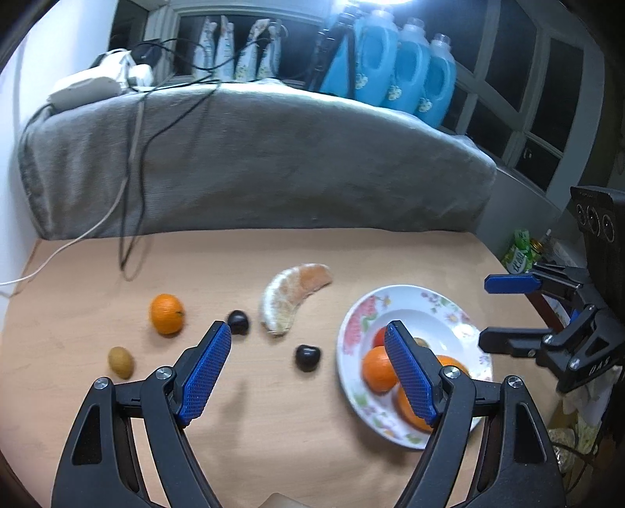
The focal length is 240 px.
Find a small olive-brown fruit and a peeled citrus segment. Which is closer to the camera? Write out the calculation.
Small olive-brown fruit: at (121, 362), depth ~ 14.4 cm
Peeled citrus segment: at (293, 297), depth ~ 24.6 cm
Depths: 14.4 < 24.6
Closer to the camera: small olive-brown fruit
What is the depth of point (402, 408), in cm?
16.2
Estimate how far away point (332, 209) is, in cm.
34.4
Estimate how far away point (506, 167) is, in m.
1.341
